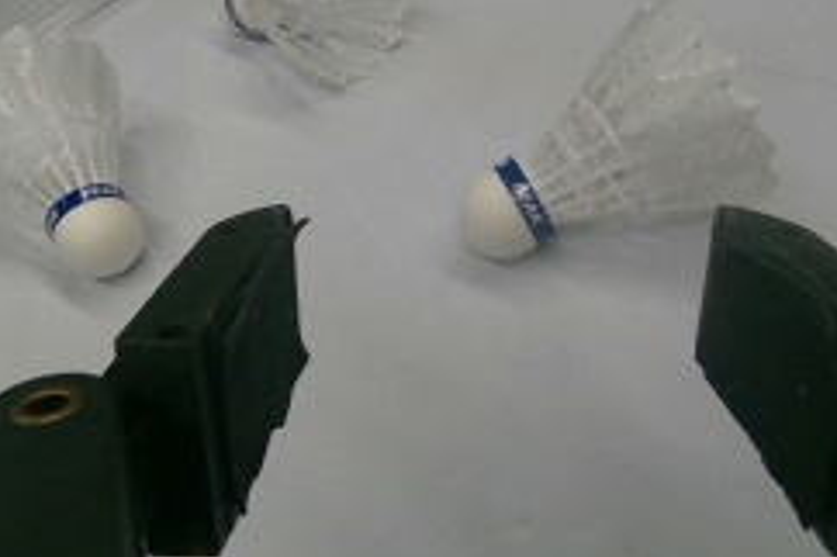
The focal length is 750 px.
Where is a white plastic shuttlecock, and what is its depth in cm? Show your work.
Location: (22, 95)
Endpoints: (8, 194), (113, 76)
Apparent size = √((113 - 8)² + (194 - 76)²) = 158 px
True size ≈ 5.3 cm
Distance = focal length · true size / apparent size = 750 · 5.3 / 158 = 25.2 cm
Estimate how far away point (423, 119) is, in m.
0.27
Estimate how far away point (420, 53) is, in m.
0.30
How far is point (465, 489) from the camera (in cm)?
17.3
